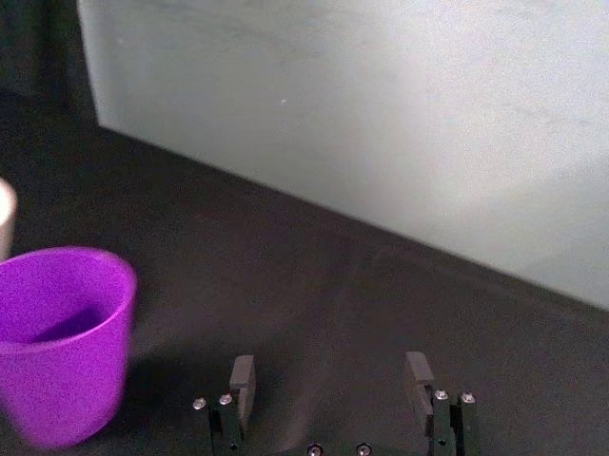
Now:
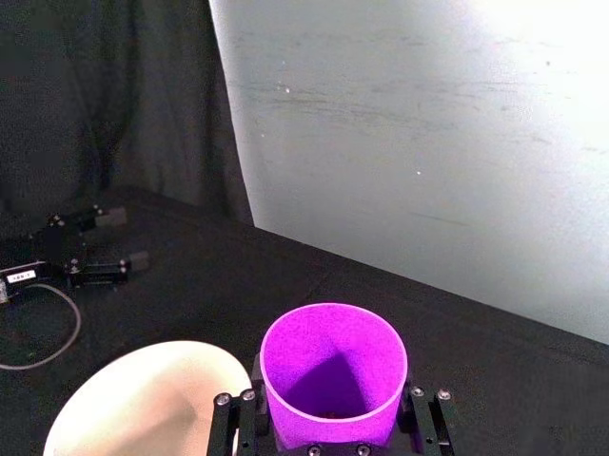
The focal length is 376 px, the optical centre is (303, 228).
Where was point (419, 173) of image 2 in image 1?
[284, 101]
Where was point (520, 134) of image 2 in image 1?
[375, 69]
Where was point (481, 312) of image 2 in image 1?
[317, 209]
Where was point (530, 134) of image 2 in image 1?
[383, 70]
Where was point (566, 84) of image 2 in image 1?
[416, 24]
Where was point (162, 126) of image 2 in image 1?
out of view
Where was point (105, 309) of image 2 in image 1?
out of view
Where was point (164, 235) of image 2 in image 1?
out of view
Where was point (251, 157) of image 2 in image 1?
[106, 66]
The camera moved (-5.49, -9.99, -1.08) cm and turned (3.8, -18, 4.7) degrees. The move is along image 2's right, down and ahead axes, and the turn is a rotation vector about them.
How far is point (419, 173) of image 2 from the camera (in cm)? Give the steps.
Match in image 1: (284, 101)
Lens distortion: small
Without the rotation = (284, 101) rotated by (-3.8, 18, -4.7) degrees = (394, 122)
Shift in y = 122 - 173 = -51 px
Pixels from centre = 122 - 228 = -106 px
Depth = (focal length · move down - pixels from centre · move ahead) / shift = (376 · (-9.99) - (-106) · (-1.08)) / (-51) = (-3756.24 - 114.48) / (-51) = -3870.72 / (-51) = 75.9 cm
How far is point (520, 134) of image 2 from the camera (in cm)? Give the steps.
Match in image 1: (375, 69)
Lens distortion: small
Without the rotation = (375, 69) rotated by (-3.8, 18, -4.7) degrees = (492, 71)
Shift in y = 71 - 134 = -63 px
Pixels from centre = 71 - 228 = -157 px
Depth = (focal length · move down - pixels from centre · move ahead) / shift = (376 · (-9.99) - (-157) · (-1.08)) / (-63) = (-3756.24 - 169.56) / (-63) = -3925.8 / (-63) = 62.3 cm
